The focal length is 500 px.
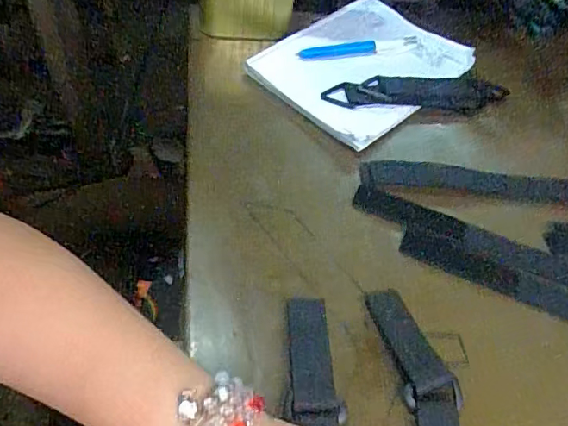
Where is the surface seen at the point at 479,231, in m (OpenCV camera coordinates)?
(0.160, 0.015, 0.402)

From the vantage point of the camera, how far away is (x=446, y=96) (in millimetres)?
472

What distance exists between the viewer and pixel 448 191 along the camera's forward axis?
421 millimetres

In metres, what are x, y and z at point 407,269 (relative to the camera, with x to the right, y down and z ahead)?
(0.093, 0.043, 0.376)

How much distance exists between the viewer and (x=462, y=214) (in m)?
0.41

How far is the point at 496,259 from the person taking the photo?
0.39m

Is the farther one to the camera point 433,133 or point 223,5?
point 223,5

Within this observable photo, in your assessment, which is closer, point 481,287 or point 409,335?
point 409,335

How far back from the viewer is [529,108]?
0.49m

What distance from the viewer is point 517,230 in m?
0.40

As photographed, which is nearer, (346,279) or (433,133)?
(346,279)

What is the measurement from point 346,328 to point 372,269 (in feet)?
0.17

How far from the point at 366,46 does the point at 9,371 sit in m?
0.41

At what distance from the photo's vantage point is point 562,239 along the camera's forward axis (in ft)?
1.31

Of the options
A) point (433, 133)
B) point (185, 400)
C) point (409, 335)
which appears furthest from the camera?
point (433, 133)

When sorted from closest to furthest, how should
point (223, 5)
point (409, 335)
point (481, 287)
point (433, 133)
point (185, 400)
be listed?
point (185, 400), point (409, 335), point (481, 287), point (433, 133), point (223, 5)

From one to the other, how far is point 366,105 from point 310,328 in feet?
0.72

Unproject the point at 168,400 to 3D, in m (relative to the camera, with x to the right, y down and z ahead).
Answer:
(-0.058, 0.095, 0.259)

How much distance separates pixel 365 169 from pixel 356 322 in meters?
0.14

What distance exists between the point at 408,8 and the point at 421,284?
354 mm

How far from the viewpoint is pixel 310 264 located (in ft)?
1.23

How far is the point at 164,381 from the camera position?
0.868 feet

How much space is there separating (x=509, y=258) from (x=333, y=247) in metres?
0.14
